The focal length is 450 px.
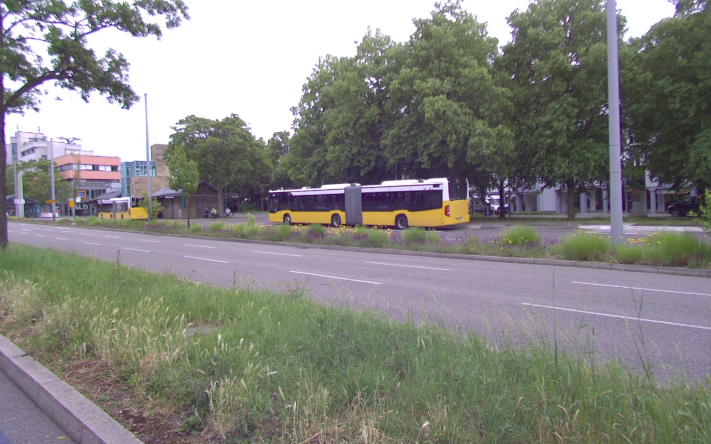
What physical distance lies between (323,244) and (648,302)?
14.0 metres

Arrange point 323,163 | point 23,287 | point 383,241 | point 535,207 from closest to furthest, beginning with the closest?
point 23,287 → point 383,241 → point 323,163 → point 535,207

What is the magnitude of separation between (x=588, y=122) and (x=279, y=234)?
21559 mm

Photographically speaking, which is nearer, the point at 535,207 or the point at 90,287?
the point at 90,287

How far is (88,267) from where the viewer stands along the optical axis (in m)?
10.2

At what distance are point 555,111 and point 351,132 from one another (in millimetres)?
13884

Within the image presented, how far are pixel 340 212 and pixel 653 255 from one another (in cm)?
2202

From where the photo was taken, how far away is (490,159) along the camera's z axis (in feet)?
87.8

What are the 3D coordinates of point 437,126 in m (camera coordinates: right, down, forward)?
(4.85, -5.51, 26.52)

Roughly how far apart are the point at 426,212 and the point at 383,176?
34.3ft

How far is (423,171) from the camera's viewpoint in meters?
34.0

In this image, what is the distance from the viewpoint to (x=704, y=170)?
85.6ft

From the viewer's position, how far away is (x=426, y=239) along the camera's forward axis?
17210 mm

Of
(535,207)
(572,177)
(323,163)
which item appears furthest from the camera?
(535,207)

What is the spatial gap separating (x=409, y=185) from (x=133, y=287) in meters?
21.0

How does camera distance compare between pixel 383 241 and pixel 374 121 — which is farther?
pixel 374 121

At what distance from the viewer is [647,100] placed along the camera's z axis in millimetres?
26766

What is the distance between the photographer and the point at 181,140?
52252 mm

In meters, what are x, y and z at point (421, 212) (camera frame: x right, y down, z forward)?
(3.92, -0.53, 26.88)

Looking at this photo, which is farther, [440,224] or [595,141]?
[595,141]

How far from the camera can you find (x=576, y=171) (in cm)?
2734

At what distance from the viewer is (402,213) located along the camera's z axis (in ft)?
91.5

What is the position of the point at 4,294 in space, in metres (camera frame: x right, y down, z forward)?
(-5.37, 1.08, 6.72)
